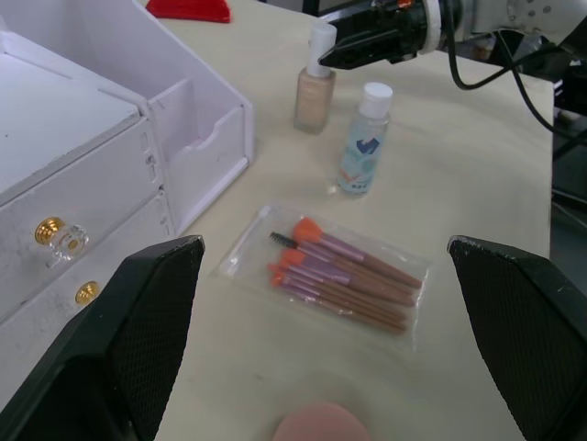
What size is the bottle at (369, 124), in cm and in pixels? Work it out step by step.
Physical size ≈ 9.6 cm
Opposite edges: (351, 193), (380, 84)
Size in pixels = sqrt((380 - 351)^2 + (193 - 84)^2) = 113 px
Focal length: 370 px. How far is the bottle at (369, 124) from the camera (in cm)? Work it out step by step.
Distance = focal length * physical size / size in pixels = 370 * 9.6 / 113 = 31.4 cm
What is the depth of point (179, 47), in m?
0.296
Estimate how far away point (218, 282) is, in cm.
26.4
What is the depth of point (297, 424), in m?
0.193
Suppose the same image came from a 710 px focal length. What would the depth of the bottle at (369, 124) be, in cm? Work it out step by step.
Distance = focal length * physical size / size in pixels = 710 * 9.6 / 113 = 60.3 cm
